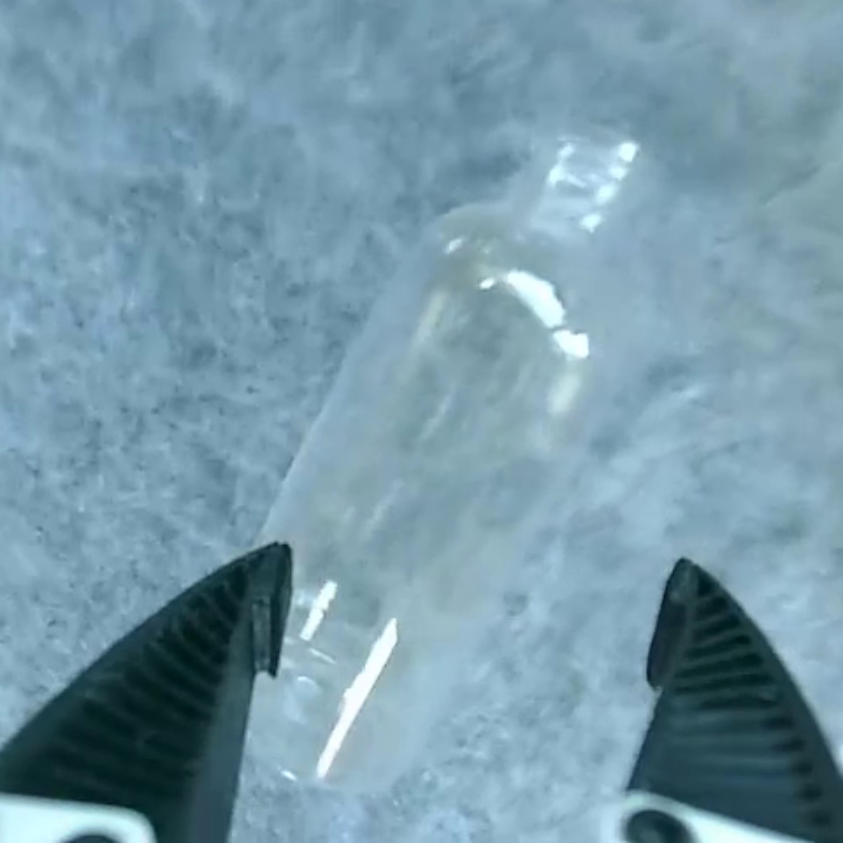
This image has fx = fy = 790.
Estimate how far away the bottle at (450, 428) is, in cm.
15.4
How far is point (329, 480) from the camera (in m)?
0.15
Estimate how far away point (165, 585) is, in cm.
15.8
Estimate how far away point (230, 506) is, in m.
0.15
